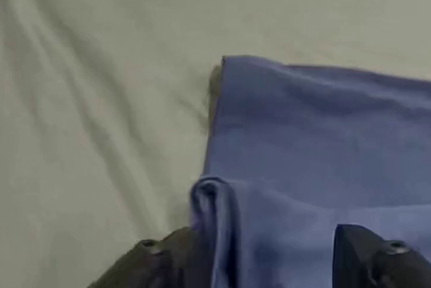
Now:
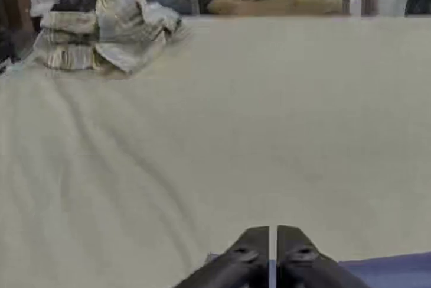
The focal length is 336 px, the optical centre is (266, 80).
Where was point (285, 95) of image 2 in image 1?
out of view
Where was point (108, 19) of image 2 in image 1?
out of view
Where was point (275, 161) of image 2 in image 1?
[269, 54]
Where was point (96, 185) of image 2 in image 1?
[10, 78]
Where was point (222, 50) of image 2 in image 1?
out of view
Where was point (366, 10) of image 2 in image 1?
out of view
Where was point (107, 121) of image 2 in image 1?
out of view
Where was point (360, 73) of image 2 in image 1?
out of view
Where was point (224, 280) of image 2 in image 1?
on the gripper
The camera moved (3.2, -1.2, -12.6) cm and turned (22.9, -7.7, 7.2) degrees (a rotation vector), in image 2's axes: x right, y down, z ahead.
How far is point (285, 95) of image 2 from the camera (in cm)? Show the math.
Same point in image 1: out of view, so can't triangulate
Depth ≈ 52.1 cm
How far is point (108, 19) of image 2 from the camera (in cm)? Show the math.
Same point in image 1: out of view, so can't triangulate
Depth ≈ 66.9 cm
